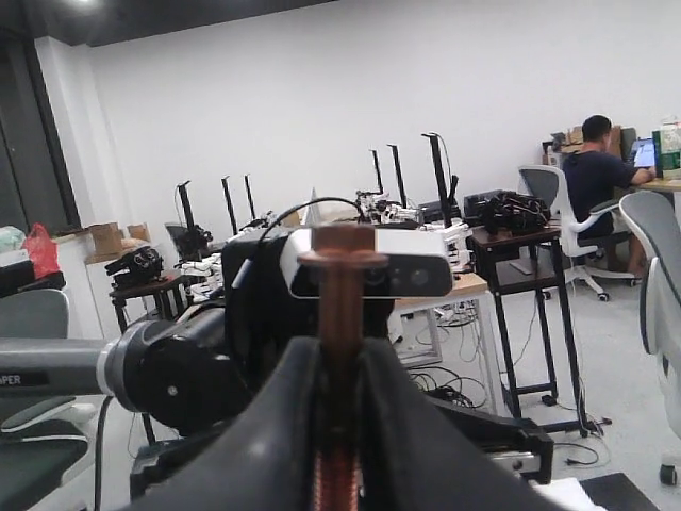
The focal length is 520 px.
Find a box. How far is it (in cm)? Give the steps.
Location: (108, 236)
Opposite edges: (104, 223), (108, 254)
Span in pixels = √((108 − 104)² + (254 − 223)²) = 31 px
Physical span ≈ 27.0 cm
Distance = focal length × physical span / span in pixels = 520 × 27.0 / 31 = 452.9 cm
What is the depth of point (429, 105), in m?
4.811
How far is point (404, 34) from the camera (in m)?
4.756
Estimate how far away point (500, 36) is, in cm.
467.4
